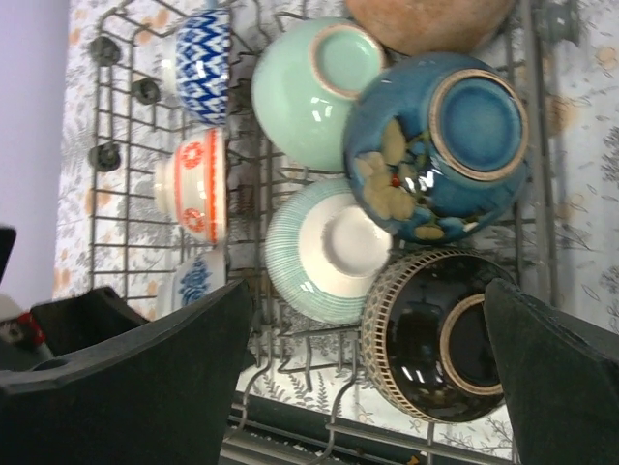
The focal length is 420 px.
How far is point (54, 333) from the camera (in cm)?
24.2
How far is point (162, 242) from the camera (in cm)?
53.2
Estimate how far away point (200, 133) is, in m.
0.374
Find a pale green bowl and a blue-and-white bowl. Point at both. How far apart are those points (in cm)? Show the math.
Pale green bowl: at (321, 63), depth ≈ 27.8 cm
Blue-and-white bowl: at (201, 36), depth ≈ 36.0 cm
Offset in the image plane ≈ 12.8 cm
Depth offset = 36.0 - 27.8 = 8.2 cm
Straight-line distance = √(offset in the image plane² + depth offset²) = √(12.8² + 8.2²) = 15.2 cm
